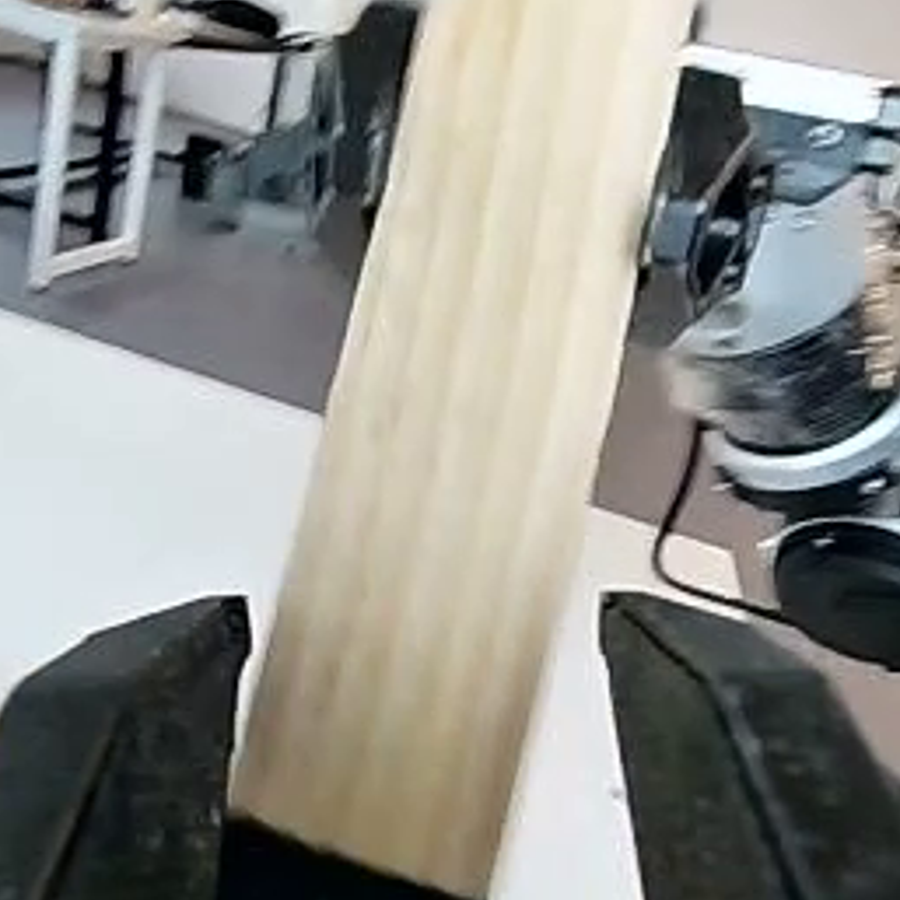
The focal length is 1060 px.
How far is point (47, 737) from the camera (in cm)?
6.8
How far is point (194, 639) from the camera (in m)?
0.085
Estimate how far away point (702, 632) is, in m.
0.083
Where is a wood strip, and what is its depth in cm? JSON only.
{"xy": [442, 523], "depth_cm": 11.7}
